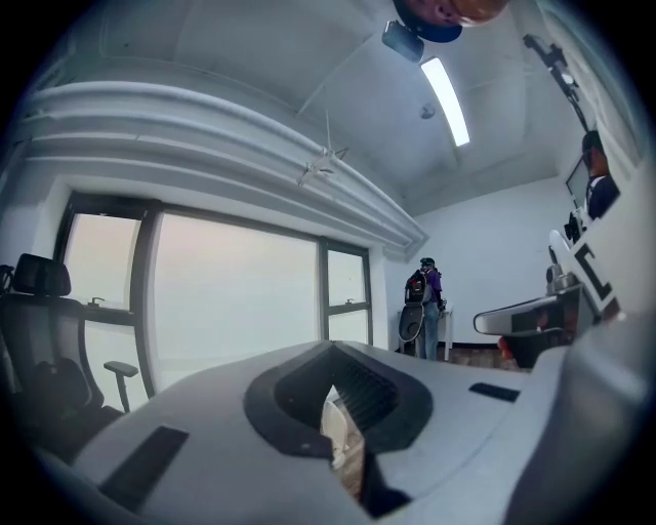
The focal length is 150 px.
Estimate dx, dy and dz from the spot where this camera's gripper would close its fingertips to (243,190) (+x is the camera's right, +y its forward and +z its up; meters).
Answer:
(-0.692, 0.941, 0.629)

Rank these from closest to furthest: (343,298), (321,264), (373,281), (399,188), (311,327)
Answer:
(311,327) → (321,264) → (343,298) → (373,281) → (399,188)

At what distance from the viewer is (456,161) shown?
2146 millimetres

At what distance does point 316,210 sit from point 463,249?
2.622 meters

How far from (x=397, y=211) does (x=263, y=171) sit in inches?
60.31

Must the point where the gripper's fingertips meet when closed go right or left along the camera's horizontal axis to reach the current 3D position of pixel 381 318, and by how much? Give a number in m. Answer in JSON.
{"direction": "right", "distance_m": 0.773}

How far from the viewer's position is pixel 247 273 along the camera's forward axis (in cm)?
130.4

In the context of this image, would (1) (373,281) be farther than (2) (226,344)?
Yes

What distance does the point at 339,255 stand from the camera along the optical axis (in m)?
2.146

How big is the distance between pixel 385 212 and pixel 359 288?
46.29 inches

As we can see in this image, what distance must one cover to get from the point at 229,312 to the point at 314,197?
133.7 cm

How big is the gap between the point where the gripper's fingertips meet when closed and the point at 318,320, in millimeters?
1740

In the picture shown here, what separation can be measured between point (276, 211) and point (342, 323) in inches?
62.47

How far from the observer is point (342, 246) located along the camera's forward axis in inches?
85.33

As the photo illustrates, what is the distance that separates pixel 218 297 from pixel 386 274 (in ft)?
7.273

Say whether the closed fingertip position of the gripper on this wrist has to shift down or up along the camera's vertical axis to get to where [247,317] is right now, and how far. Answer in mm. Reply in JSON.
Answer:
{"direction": "down", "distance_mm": 427}

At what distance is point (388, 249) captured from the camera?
260.3 centimetres

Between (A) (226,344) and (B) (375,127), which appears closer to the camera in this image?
(A) (226,344)

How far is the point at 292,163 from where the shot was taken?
990 mm

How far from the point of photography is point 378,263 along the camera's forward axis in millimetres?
2381

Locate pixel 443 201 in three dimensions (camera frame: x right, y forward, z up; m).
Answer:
(2.253, 2.563, 1.240)

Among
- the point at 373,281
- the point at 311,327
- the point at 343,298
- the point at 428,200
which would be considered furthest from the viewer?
the point at 428,200

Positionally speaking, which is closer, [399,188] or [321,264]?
[321,264]

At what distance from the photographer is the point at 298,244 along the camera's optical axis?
1.748 metres

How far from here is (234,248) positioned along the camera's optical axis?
1.252 meters

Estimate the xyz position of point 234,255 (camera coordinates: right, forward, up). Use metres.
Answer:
(-0.858, 1.243, 0.067)

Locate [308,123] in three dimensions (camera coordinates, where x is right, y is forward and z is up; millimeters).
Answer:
(-279, 1513, 1734)
